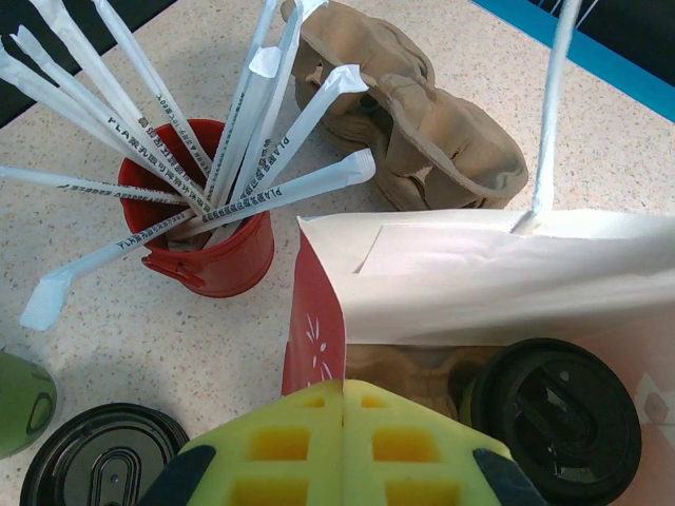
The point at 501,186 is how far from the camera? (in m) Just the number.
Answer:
0.274
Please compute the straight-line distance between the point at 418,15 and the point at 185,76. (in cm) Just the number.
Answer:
28.4
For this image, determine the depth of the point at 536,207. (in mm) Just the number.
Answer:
100
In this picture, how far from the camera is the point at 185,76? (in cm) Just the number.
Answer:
42.6
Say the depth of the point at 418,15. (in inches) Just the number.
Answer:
19.3
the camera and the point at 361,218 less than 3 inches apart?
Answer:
Nope
